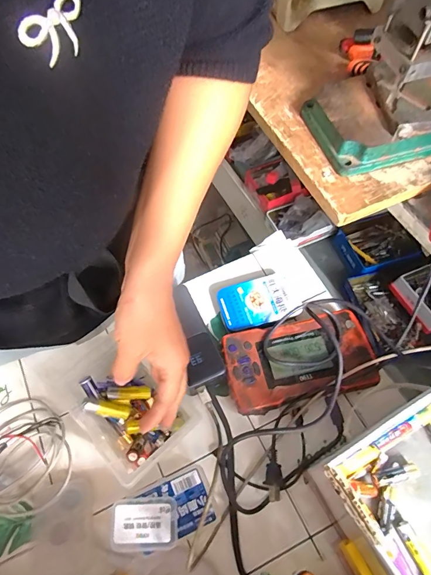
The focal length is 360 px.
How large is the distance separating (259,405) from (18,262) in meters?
0.291

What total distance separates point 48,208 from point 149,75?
0.091 m

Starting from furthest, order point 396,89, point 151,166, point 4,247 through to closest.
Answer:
point 396,89, point 151,166, point 4,247

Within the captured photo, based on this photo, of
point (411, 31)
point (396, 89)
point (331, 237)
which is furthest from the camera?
point (331, 237)

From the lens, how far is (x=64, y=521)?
1.181ft

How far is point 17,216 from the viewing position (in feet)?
0.631

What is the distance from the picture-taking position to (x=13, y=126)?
160 mm

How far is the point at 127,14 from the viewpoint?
0.563ft

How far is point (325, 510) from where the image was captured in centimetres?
38.4

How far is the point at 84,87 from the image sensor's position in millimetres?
173

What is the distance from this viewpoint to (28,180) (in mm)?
180

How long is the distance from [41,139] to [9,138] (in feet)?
0.047

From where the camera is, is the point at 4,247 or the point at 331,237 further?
the point at 331,237

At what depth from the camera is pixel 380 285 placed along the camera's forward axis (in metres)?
0.646

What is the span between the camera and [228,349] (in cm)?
43.7

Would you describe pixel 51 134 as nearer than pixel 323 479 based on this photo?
Yes

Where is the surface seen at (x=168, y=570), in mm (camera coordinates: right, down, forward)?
(-48, 289, 356)

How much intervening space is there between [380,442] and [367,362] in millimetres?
86

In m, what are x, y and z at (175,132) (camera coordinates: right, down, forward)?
(-0.031, -0.117, 0.277)

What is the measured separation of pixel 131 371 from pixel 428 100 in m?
0.385

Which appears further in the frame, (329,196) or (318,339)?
(318,339)

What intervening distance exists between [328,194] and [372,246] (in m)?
0.362

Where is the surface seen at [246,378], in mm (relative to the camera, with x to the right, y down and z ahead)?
(36, 106, 419)
